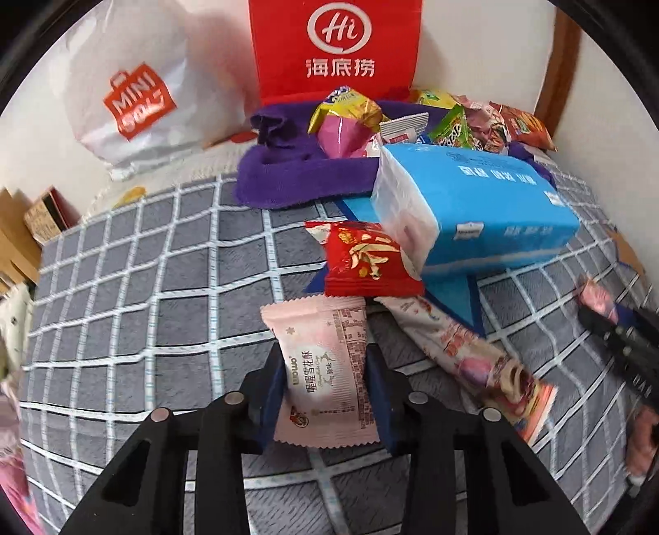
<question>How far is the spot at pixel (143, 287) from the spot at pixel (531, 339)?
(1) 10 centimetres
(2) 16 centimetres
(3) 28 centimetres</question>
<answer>3</answer>
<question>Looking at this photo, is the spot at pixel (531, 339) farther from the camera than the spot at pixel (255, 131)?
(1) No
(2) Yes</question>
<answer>1</answer>
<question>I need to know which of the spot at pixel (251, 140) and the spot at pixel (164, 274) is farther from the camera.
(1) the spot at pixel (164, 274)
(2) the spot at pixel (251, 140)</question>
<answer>2</answer>
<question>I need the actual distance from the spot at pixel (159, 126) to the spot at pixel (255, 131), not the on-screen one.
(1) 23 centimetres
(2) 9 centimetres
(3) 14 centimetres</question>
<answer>3</answer>
